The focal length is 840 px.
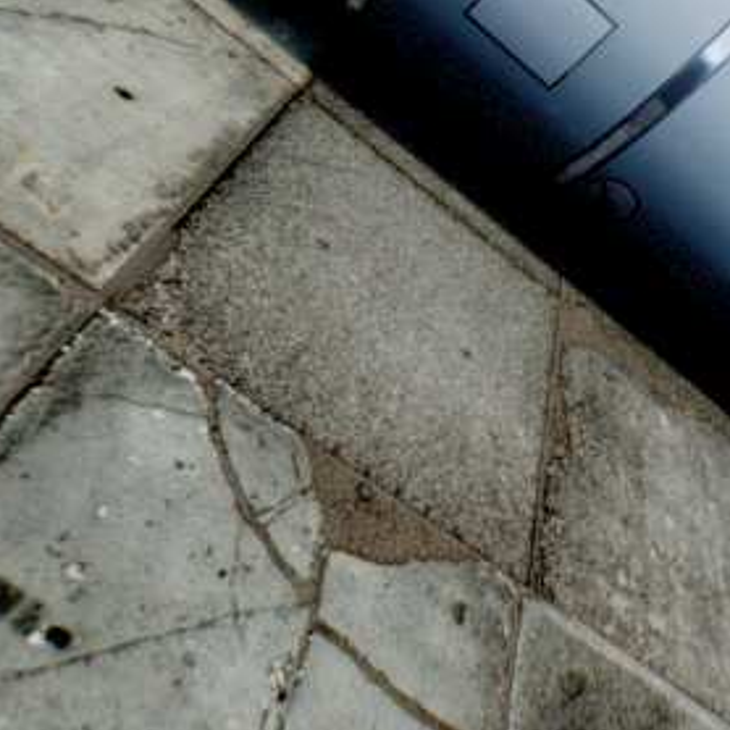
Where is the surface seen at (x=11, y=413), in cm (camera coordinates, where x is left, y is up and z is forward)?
(100, -11, 277)

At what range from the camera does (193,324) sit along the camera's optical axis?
3.32m

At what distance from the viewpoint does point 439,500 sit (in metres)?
3.57

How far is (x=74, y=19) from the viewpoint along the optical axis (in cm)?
383

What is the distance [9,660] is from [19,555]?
0.26m

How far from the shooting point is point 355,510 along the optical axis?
330 centimetres

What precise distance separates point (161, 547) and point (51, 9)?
243 cm

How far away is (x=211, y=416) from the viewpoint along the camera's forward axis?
316cm

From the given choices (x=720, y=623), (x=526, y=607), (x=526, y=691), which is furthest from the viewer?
(x=720, y=623)

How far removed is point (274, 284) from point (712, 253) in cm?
254

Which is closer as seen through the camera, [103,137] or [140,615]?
[140,615]

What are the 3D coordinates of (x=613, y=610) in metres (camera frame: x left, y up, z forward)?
(-1.11, -1.06, 3.82)

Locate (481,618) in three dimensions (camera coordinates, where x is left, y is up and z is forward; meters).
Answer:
(-0.47, -0.93, 3.38)

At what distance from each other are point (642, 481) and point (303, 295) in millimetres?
2111

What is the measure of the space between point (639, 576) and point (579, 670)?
722 mm

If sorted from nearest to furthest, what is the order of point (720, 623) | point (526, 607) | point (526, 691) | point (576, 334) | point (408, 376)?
point (526, 691) < point (526, 607) < point (408, 376) < point (720, 623) < point (576, 334)

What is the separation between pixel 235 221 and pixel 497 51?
1.62 m

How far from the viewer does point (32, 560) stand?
2596 millimetres

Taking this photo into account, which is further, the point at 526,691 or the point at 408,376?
the point at 408,376

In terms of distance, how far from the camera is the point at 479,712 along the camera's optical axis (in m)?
3.15

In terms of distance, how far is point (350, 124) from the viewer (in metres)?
4.71

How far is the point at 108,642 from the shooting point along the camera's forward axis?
2.60m
